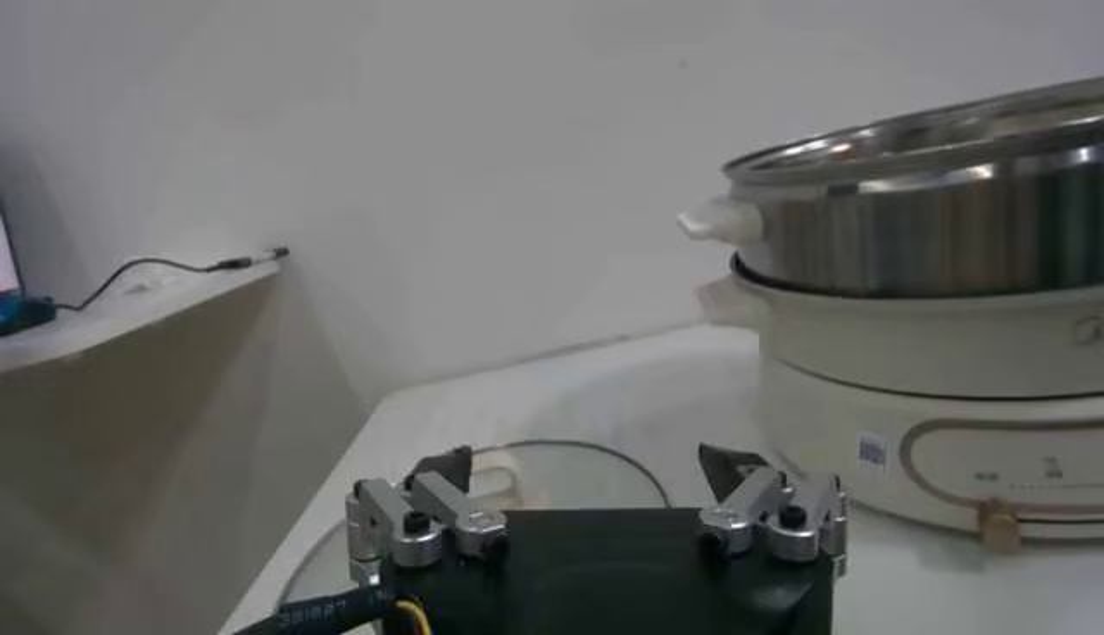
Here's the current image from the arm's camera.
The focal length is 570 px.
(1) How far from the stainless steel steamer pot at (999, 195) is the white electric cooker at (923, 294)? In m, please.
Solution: Approx. 0.053m
